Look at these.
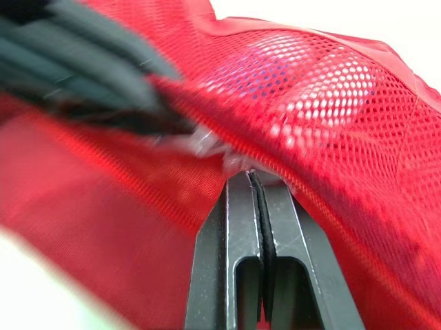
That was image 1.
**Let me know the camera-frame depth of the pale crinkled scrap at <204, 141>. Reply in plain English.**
The depth is 0.105 m.

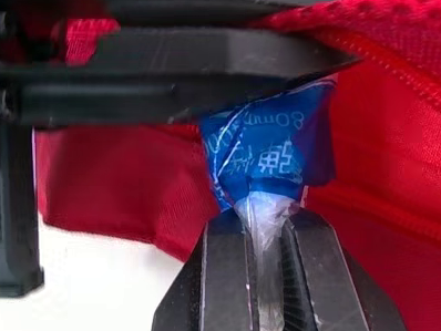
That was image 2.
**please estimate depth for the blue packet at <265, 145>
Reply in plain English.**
Roughly 0.088 m.

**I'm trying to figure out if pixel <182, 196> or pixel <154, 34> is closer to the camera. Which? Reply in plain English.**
Should be pixel <154, 34>.

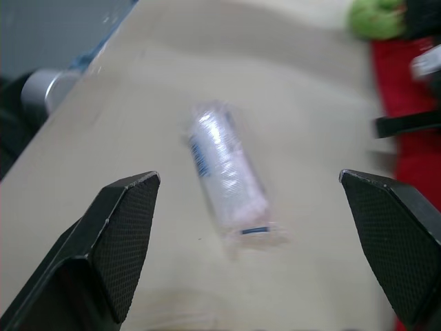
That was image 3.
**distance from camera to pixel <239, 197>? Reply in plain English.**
It's roughly 0.150 m from the lens.

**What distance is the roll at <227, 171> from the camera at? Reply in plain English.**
Around 0.155 m.

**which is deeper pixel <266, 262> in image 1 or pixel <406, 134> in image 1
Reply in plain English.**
The more distant is pixel <406, 134> in image 1.

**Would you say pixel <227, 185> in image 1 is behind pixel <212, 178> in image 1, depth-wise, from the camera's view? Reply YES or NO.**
NO

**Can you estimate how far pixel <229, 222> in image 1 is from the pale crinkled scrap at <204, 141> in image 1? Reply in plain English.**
About 0.046 m apart.

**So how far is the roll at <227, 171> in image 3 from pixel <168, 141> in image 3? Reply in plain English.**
Around 0.048 m, point to point.

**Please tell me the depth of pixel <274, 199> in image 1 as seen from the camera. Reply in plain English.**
Its depth is about 0.071 m.

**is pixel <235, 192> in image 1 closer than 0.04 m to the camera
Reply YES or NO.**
NO

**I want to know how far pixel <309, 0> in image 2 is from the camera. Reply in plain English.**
It's about 0.077 m away.

